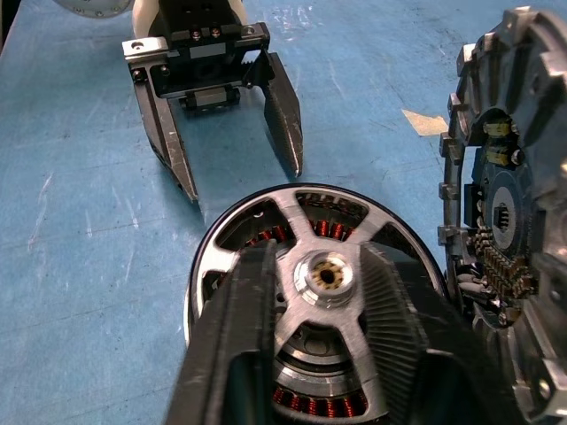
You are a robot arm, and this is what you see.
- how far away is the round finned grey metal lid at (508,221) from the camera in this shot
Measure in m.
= 0.090
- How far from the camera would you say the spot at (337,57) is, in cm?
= 27.4
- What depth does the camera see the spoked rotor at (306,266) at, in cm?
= 10.5
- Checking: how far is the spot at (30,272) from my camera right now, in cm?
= 16.0
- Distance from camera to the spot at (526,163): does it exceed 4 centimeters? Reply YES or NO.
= YES
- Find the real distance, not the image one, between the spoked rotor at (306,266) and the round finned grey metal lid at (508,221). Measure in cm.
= 5.5
